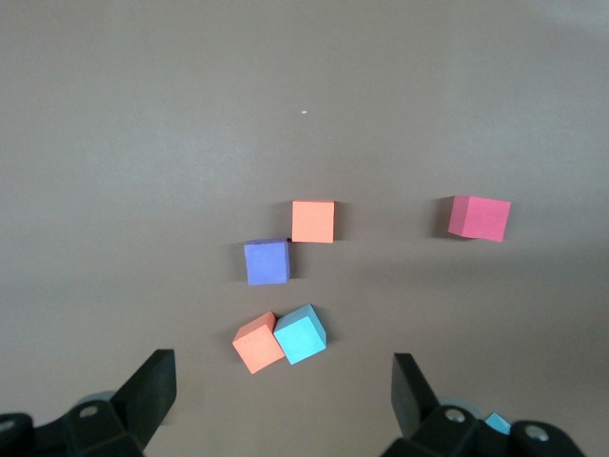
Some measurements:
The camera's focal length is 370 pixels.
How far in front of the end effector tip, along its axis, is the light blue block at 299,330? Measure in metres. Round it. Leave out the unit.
0.39
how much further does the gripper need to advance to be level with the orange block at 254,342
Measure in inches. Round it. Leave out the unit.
16
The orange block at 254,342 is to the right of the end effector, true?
no
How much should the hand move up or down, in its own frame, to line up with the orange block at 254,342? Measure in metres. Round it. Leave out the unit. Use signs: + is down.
0.14
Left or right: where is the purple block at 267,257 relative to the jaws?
left
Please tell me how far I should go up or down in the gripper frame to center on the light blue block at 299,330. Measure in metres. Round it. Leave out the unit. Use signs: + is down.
0.12
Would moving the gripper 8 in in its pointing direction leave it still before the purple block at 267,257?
yes
